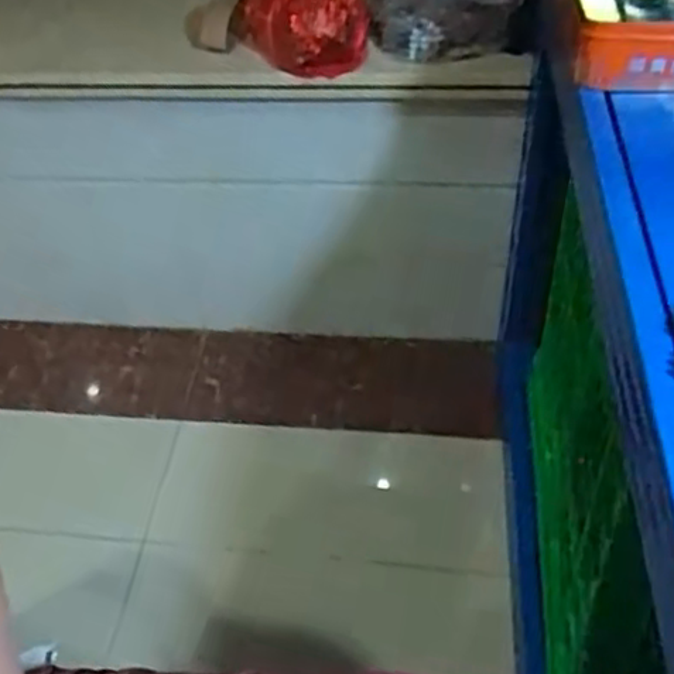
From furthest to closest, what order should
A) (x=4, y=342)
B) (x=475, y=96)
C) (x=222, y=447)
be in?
(x=4, y=342)
(x=222, y=447)
(x=475, y=96)

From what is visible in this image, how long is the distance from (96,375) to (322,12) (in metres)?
0.705

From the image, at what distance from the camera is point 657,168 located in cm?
79.5

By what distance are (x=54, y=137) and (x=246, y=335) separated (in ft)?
1.491

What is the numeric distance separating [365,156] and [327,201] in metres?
0.121

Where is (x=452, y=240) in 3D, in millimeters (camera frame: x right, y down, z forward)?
(183, -157, 1383)

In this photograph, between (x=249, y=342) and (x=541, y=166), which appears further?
(x=249, y=342)

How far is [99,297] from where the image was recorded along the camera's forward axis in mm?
1562

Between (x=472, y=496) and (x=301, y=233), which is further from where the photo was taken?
(x=301, y=233)

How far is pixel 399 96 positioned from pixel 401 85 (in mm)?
19

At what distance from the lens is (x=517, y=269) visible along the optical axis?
138.0 cm

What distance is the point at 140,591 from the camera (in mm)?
1140

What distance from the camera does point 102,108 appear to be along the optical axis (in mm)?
1214

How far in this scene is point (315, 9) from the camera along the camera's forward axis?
1.060 metres

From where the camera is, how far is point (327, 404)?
138.8cm

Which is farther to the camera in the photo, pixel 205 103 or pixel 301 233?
pixel 301 233

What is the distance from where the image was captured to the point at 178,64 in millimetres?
1193

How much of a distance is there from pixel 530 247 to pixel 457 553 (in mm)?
481

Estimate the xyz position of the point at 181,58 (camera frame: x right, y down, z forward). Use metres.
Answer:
(-0.225, -0.403, 1.197)

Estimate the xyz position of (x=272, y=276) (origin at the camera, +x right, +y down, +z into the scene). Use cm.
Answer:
(-11.7, -10.9, 150.1)

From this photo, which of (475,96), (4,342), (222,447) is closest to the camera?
(475,96)

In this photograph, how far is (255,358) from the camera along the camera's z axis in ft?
4.723

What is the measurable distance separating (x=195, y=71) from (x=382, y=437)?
59.5cm
